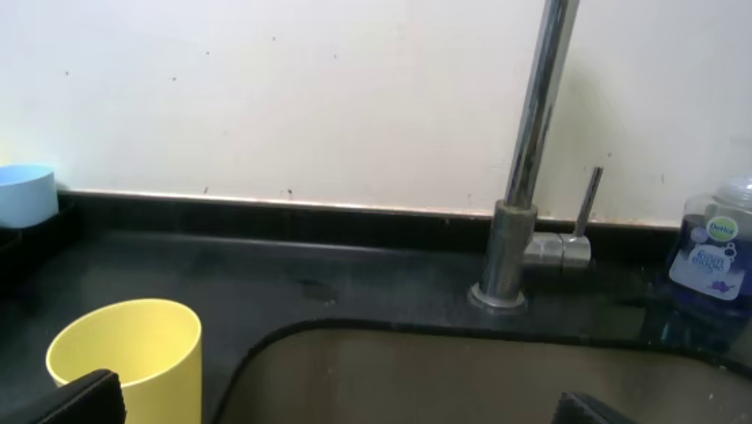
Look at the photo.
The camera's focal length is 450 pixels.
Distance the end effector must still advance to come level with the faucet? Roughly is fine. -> 0.29 meters
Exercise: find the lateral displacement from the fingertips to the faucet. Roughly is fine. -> right 0.16 meters
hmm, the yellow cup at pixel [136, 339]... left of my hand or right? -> left
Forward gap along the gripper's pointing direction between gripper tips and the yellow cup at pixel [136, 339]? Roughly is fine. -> 0.14 meters
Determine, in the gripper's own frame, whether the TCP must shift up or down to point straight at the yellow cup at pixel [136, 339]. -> down
